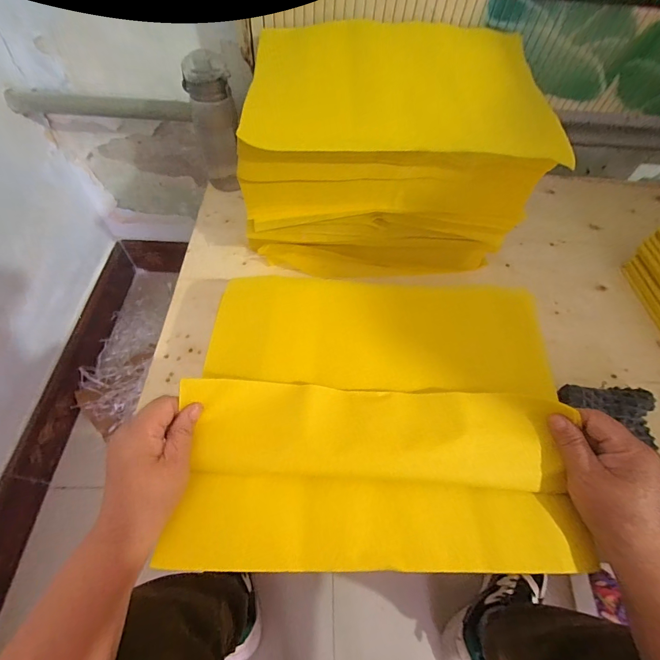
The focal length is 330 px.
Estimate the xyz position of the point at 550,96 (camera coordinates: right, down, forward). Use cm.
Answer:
(39.1, -41.2, 59.1)

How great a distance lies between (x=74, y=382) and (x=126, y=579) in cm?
71.9

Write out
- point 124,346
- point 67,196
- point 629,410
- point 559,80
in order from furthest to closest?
point 124,346 > point 67,196 > point 559,80 > point 629,410

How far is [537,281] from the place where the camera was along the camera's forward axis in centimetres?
53.5

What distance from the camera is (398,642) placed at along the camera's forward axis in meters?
0.62

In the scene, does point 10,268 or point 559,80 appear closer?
point 559,80

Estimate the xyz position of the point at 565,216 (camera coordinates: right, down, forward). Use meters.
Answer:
(0.446, -0.215, 0.632)

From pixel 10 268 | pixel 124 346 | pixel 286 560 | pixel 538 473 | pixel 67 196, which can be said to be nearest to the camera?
pixel 286 560

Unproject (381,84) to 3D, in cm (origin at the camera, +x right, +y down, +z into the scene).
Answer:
(6.2, -29.3, 39.8)

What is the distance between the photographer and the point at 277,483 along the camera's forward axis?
28.5 cm

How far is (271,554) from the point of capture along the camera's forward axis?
0.26 m

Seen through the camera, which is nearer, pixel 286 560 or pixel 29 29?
pixel 286 560

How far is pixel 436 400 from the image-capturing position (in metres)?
0.31

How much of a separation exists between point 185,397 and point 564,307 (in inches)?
21.29

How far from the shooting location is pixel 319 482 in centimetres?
28.5

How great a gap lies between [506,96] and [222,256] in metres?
0.43

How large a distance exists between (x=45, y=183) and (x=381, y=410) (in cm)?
85.0

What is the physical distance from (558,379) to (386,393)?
28.5cm

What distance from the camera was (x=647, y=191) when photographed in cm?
70.0

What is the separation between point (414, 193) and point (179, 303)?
1.157ft

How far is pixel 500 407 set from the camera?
310 mm

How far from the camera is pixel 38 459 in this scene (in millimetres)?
692

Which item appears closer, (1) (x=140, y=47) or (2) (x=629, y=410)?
(2) (x=629, y=410)
